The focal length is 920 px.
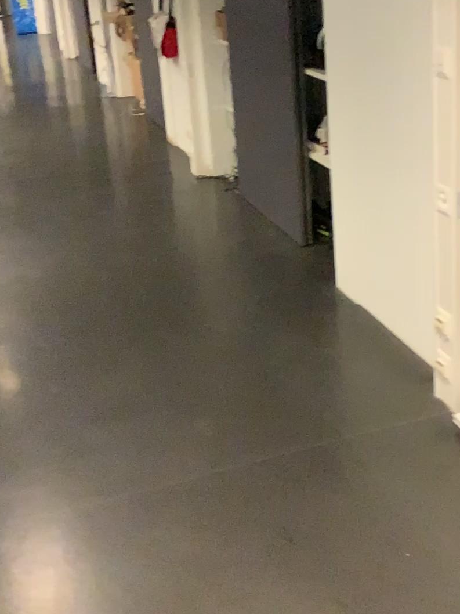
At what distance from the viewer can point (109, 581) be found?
7.71 feet

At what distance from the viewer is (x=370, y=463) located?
2709mm

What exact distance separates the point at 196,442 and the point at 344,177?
1232 millimetres

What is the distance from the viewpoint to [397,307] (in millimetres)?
3432

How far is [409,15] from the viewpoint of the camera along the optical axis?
297cm

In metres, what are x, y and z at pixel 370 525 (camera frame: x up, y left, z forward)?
(-0.56, -0.37, 2.45)

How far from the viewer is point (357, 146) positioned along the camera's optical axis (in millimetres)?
3400

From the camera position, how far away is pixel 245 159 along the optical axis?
4934mm

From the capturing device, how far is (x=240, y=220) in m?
4.84

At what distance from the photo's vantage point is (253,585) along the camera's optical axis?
2288 mm

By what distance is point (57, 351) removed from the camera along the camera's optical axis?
3.58 metres

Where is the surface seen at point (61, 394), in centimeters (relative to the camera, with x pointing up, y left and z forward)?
(-30, 57, 326)

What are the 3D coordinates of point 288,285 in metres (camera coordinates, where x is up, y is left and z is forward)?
(0.09, -0.25, 4.01)
